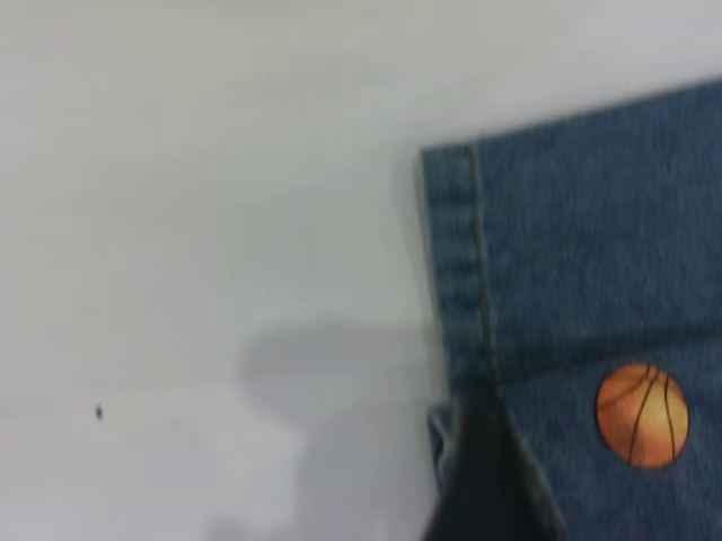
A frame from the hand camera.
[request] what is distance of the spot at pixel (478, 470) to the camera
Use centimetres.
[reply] 9.7 cm.
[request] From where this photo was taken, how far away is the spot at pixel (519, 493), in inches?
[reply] 3.6 in.
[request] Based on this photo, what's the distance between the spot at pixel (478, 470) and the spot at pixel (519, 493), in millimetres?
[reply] 7 mm.
